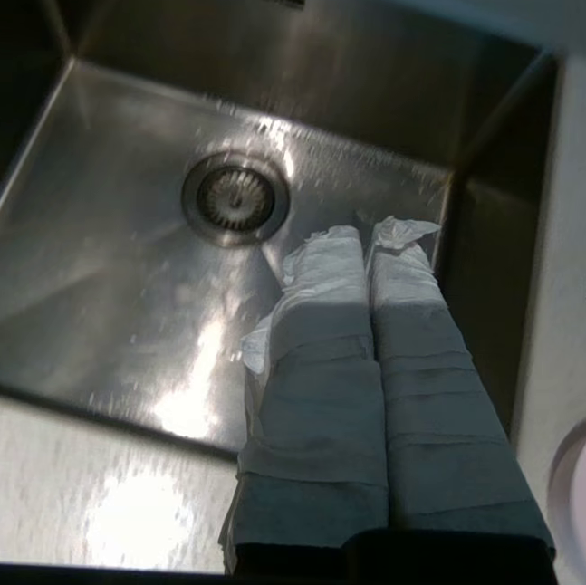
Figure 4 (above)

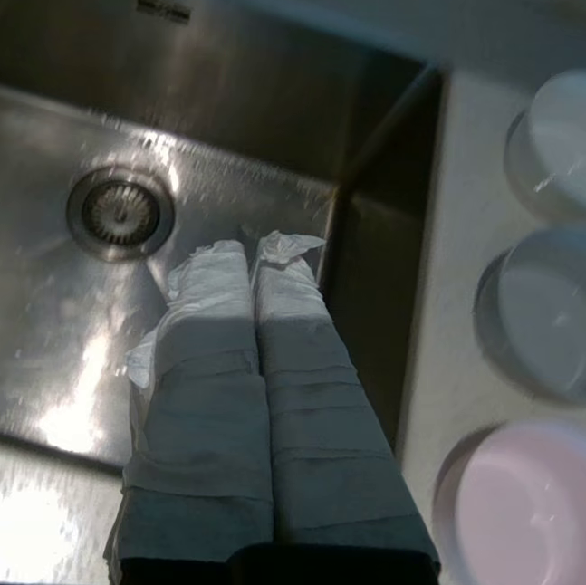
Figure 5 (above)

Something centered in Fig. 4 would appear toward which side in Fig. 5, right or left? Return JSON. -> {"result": "left"}
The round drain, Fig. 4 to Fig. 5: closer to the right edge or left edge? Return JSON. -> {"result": "left edge"}
